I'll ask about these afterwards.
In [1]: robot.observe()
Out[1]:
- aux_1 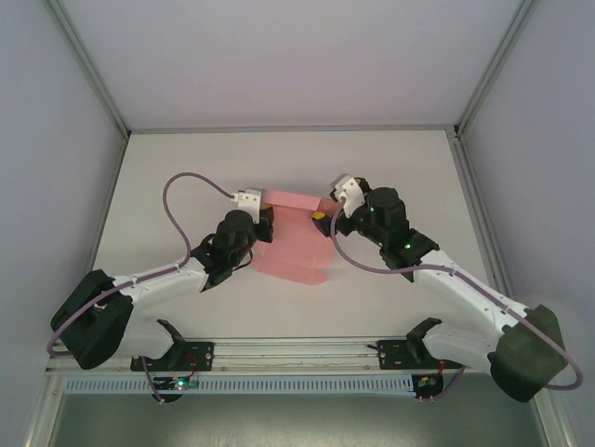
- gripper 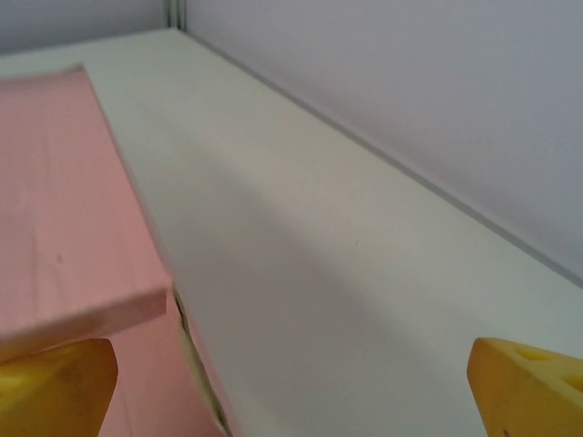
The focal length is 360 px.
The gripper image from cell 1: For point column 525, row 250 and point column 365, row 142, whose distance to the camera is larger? Point column 365, row 142 sits farther back.
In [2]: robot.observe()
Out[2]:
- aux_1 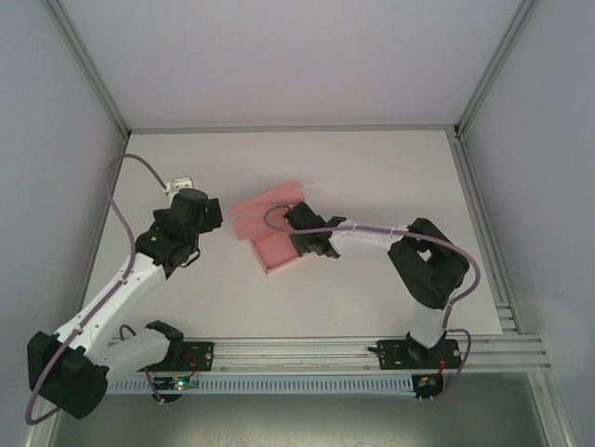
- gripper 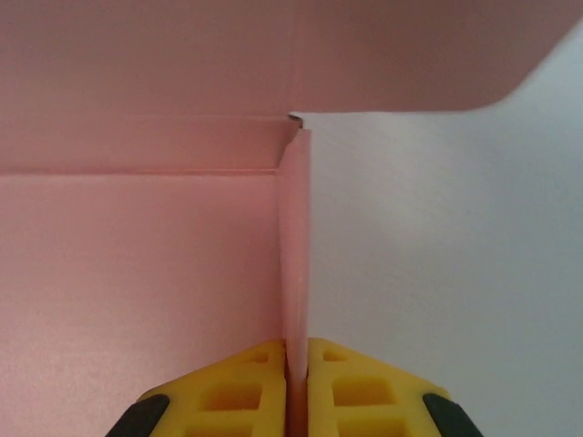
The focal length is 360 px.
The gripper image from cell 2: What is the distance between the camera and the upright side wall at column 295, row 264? I'd estimate 0.107 m.
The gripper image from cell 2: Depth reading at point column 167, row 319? Depth: 0.102 m.
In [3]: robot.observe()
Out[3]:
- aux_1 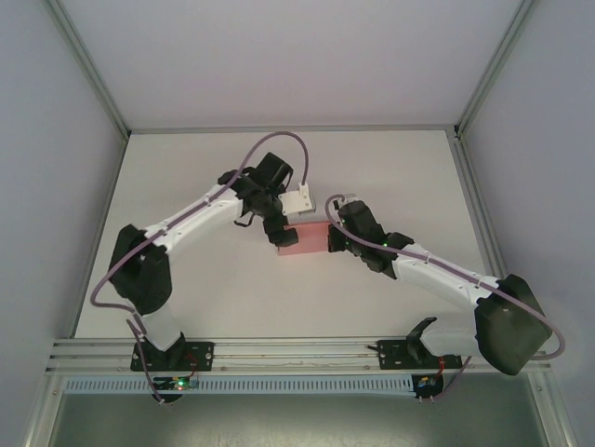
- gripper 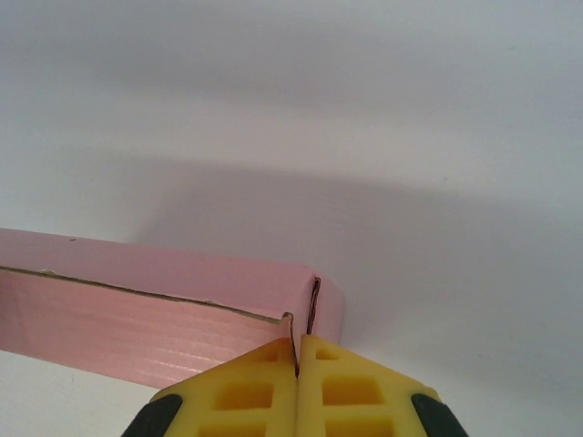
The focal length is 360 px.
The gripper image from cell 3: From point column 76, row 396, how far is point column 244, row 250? Somewhere around 0.128 m.
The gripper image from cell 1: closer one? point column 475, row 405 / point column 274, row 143 The closer one is point column 475, row 405.
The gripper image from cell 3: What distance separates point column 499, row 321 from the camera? Maybe 0.176 m.
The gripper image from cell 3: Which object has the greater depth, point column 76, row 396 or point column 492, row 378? The farther one is point column 76, row 396.
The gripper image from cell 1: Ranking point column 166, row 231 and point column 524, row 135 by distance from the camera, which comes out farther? Point column 524, row 135 is further.
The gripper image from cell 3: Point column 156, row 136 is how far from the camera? Point column 156, row 136 sits about 0.263 m away.
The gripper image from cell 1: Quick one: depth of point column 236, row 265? That's 0.369 m.
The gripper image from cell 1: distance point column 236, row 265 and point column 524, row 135 Roughly 0.394 m in a straight line.
